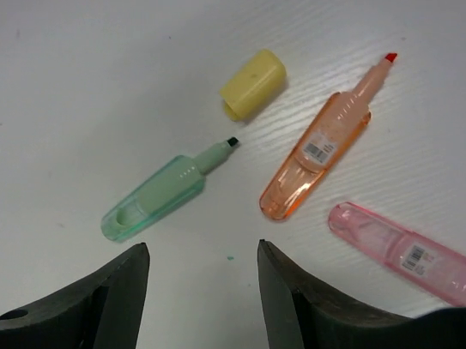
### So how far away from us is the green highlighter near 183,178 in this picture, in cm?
22.6

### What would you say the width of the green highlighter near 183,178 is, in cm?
2.9

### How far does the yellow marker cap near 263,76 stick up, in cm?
1.7

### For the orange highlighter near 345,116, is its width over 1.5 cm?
Yes

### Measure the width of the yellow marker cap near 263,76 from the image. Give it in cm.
2.6

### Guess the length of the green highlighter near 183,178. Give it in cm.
12.0

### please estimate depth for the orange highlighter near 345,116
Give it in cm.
19.6

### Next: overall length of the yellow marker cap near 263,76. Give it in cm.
4.6

